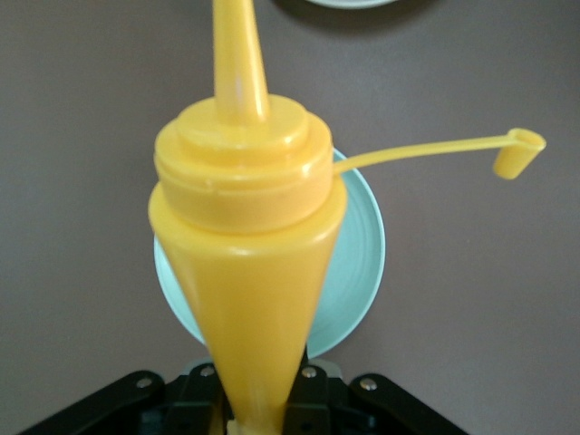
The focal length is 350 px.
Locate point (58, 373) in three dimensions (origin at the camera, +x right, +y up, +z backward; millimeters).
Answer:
(-239, -159, -355)

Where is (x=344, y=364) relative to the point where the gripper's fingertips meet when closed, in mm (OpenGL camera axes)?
(57, -68, -142)

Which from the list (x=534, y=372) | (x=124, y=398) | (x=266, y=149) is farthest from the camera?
(x=534, y=372)

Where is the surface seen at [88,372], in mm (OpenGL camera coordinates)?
(-205, -154, -349)

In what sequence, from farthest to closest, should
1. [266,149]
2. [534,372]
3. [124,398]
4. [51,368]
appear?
1. [51,368]
2. [534,372]
3. [124,398]
4. [266,149]

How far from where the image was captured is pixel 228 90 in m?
0.07

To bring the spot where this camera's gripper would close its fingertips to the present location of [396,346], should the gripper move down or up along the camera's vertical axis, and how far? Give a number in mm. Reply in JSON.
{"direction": "down", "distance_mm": 49}

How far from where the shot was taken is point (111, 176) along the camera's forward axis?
0.35m

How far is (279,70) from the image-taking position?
1.055ft

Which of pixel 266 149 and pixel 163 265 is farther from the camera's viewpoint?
pixel 163 265

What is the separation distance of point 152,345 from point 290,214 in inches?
12.75

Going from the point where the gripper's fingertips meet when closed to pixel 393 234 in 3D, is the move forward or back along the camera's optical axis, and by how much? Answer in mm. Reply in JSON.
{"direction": "forward", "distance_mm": 137}

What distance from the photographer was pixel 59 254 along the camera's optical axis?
35.8 cm

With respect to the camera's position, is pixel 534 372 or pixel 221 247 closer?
pixel 221 247

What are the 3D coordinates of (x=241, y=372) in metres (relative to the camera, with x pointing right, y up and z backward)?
(-0.014, -0.043, -0.098)

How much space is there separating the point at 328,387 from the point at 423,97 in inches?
10.41

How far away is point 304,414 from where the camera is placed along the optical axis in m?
0.09

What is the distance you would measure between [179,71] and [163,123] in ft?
0.17

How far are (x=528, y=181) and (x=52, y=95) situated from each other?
18.18 inches

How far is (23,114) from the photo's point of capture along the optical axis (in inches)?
14.54

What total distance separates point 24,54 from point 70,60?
0.06 m

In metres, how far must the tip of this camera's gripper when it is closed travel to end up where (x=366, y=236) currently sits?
0.15

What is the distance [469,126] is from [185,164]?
0.29 m

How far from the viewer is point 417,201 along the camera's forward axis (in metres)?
0.30

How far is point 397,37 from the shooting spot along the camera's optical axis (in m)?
0.30

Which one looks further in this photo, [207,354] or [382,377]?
[207,354]

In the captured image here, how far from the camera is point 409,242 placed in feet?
0.98
